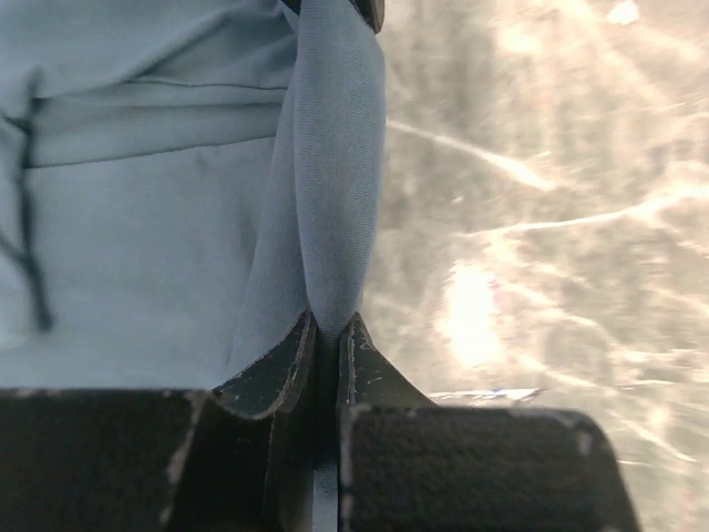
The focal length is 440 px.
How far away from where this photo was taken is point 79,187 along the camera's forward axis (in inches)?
7.57

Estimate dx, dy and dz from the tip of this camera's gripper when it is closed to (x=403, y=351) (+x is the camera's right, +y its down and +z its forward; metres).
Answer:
(0.030, 0.022, 0.057)

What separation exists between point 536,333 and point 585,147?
8.8 cm

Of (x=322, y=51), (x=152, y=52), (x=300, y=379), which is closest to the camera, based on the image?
(x=300, y=379)

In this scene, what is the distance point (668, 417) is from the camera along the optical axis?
0.693 feet

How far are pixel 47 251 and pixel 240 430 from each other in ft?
0.666

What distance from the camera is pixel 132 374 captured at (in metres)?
0.206

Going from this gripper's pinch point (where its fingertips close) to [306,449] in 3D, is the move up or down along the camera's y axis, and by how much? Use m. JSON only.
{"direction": "down", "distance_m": 0.019}

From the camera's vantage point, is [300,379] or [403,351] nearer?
[300,379]

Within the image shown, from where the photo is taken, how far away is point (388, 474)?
0.099 ft

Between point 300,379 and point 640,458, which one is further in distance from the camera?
point 640,458

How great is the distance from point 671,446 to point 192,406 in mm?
258

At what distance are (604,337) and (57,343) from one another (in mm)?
261

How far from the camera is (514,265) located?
0.663 feet

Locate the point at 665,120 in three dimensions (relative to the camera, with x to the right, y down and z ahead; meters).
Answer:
(0.142, -0.068, 0.195)

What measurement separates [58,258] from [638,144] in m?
0.271

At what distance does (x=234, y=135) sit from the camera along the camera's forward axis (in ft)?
0.621

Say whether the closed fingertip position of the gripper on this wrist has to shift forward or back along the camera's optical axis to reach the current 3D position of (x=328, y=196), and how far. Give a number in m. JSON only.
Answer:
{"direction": "back", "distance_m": 0.018}

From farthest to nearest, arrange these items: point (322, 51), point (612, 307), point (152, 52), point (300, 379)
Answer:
point (612, 307)
point (152, 52)
point (322, 51)
point (300, 379)

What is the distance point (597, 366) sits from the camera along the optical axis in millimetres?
208

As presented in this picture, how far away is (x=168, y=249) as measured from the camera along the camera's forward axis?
0.195 meters

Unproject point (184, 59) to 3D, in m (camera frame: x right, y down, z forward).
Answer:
(-0.072, -0.089, 0.183)

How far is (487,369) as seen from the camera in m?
0.208

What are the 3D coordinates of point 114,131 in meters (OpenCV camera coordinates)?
(-0.105, -0.061, 0.189)

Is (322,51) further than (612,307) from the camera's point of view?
No

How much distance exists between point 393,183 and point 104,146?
0.425 ft

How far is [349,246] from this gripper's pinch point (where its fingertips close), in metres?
0.028
